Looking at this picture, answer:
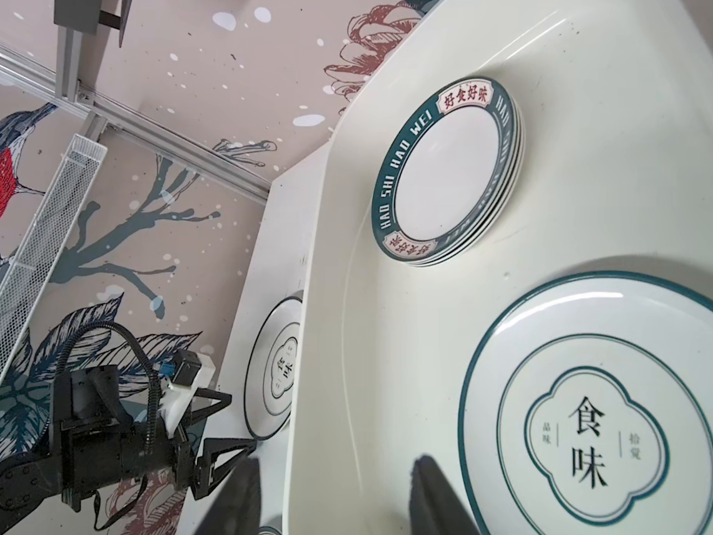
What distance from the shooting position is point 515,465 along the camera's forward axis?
0.958 ft

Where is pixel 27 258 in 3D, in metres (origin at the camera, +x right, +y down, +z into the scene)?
(-0.535, -0.014, 0.655)

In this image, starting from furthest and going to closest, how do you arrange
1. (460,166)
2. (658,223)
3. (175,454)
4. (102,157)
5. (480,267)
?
(102,157)
(175,454)
(460,166)
(480,267)
(658,223)

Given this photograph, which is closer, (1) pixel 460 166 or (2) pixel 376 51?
(1) pixel 460 166

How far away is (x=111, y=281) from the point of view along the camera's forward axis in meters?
0.760

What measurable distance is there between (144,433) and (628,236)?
1.729 feet

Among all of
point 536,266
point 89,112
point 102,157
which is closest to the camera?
point 536,266

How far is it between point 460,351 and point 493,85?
220 mm

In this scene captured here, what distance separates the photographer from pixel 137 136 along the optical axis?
79.9 cm

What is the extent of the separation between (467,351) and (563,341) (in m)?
0.082

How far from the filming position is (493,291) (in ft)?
1.153

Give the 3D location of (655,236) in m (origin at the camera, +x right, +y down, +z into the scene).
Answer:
(0.184, -0.019, 0.271)

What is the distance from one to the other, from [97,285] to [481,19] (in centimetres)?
73.2

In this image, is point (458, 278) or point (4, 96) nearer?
point (458, 278)

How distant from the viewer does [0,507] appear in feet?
1.370

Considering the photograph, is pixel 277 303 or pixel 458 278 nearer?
pixel 458 278

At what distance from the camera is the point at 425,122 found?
0.451 metres

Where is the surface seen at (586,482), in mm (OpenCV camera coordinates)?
(129, 112, 255)

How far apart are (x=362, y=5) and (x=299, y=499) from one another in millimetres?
497

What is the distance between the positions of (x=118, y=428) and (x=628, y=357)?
516mm

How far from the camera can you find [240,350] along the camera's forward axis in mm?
743

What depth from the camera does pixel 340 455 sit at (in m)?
0.376

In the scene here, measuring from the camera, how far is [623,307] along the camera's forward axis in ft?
0.857
